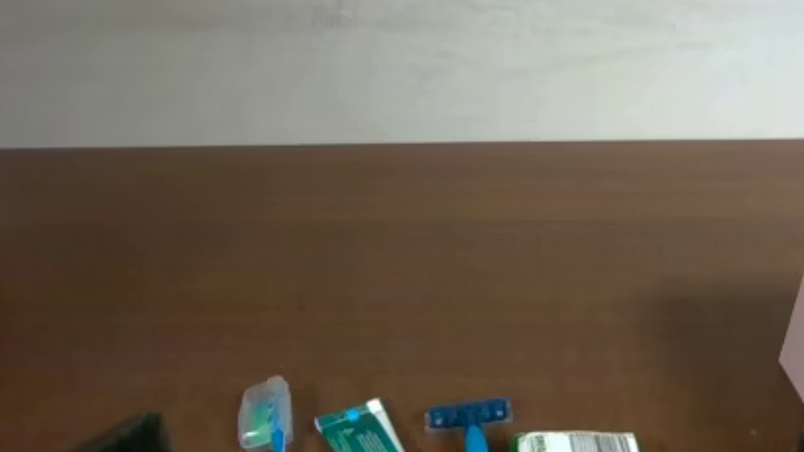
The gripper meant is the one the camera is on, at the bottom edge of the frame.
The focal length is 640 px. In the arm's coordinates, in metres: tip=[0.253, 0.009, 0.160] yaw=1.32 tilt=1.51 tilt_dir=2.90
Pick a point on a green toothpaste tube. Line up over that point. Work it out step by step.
Green toothpaste tube: pixel (358, 431)
Going straight down, the gripper lands: below the picture
Error right in the picture ≈ -0.066 m
Error up in the picture ≈ 0.147 m
Picture right, in the arm's axes = (cos(yaw), sin(yaw)) = (cos(1.32), sin(1.32)) = (0.248, 0.969)
Picture up, in the arm's axes = (-sin(yaw), cos(yaw)) = (-0.969, 0.248)
Move = error right × picture right + error up × picture up = -0.066 × (0.248, 0.969) + 0.147 × (-0.969, 0.248) = (-0.159, -0.027) m
Goal = tip + move = (0.253, 0.009) + (-0.159, -0.027) = (0.094, -0.018) m
Length of the move = √((-0.159)² + (-0.027)²) = 0.161 m
Already lined up (within 0.02 m)? 0.161 ≥ 0.02, so no
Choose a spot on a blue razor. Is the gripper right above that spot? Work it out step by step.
Blue razor: pixel (468, 415)
Going straight down, the gripper lands: below the picture
Error right in the picture ≈ -0.013 m
Error up in the picture ≈ 0.157 m
Picture right, in the arm's axes = (cos(yaw), sin(yaw)) = (cos(1.32), sin(1.32)) = (0.248, 0.969)
Picture up, in the arm's axes = (-sin(yaw), cos(yaw)) = (-0.969, 0.248)
Move = error right × picture right + error up × picture up = -0.013 × (0.248, 0.969) + 0.157 × (-0.969, 0.248) = (-0.155, 0.026) m
Goal = tip + move = (0.253, 0.009) + (-0.155, 0.026) = (0.098, 0.035) m
Length of the move = √((-0.155)² + 0.026²) = 0.157 m
Lined up (within 0.02 m)? 0.157 ≥ 0.02, so no
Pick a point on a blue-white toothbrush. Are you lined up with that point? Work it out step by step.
Blue-white toothbrush: pixel (266, 399)
Going straight down, the gripper lands: below the picture
Error right in the picture ≈ -0.114 m
Error up in the picture ≈ 0.164 m
Picture right, in the arm's axes = (cos(yaw), sin(yaw)) = (cos(1.32), sin(1.32)) = (0.248, 0.969)
Picture up, in the arm's axes = (-sin(yaw), cos(yaw)) = (-0.969, 0.248)
Move = error right × picture right + error up × picture up = -0.114 × (0.248, 0.969) + 0.164 × (-0.969, 0.248) = (-0.187, -0.070) m
Goal = tip + move = (0.253, 0.009) + (-0.187, -0.070) = (0.066, -0.061) m
Length of the move = √((-0.187)² + (-0.070)²) = 0.200 m
Lined up (within 0.02 m)? 0.200 ≥ 0.02, so no
